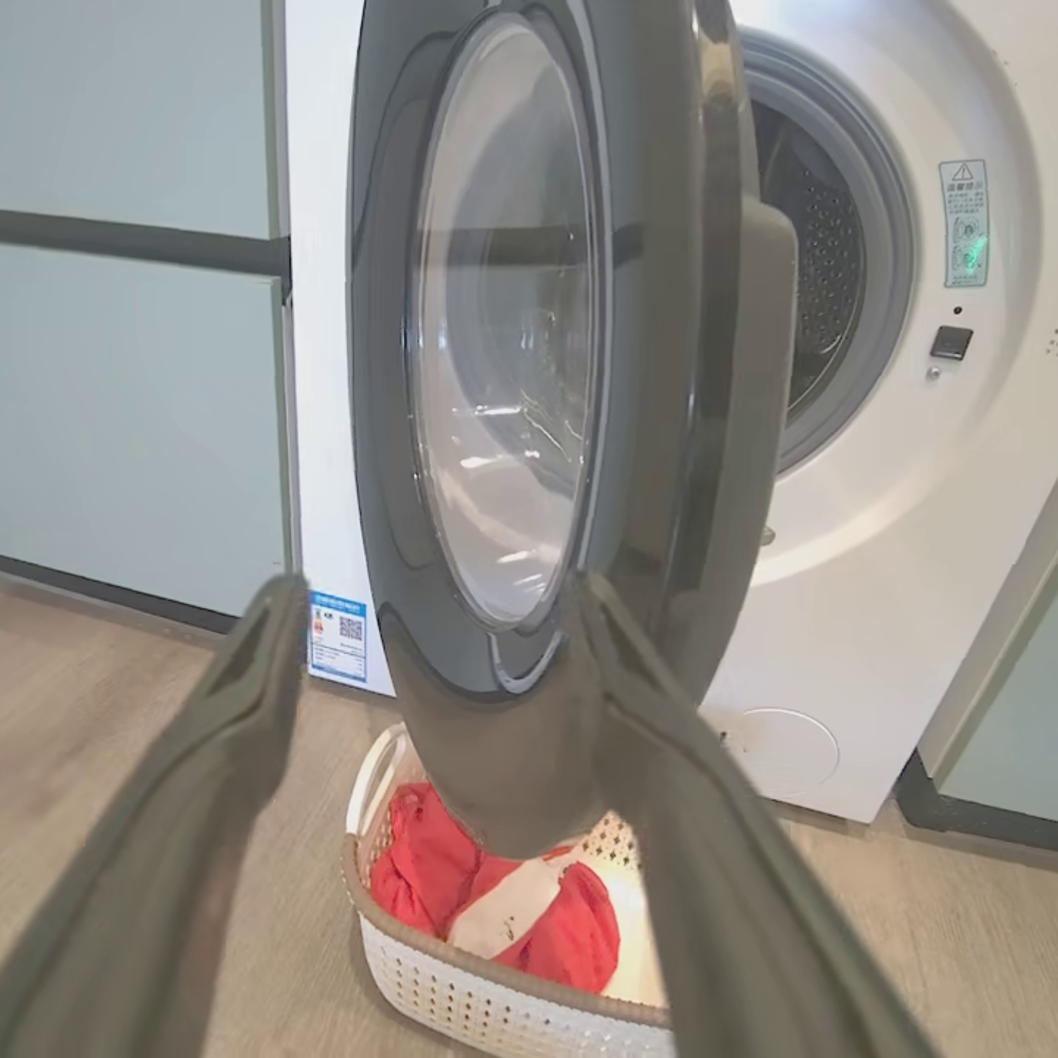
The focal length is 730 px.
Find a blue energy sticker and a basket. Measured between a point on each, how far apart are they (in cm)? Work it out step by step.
Blue energy sticker: pixel (961, 174), depth: about 45.0 cm
Basket: pixel (516, 1016), depth: about 45.1 cm
Difference across the image: about 60.2 cm
Depth difference = 45.1 - 45.0 = 0.1 cm
Distance = sqrt(difference across the image^2 + depth difference^2) = sqrt(60.2^2 + 0.1^2) = 60.2 cm
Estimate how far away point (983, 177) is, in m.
0.45
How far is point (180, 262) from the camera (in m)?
0.64
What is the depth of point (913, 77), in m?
0.43
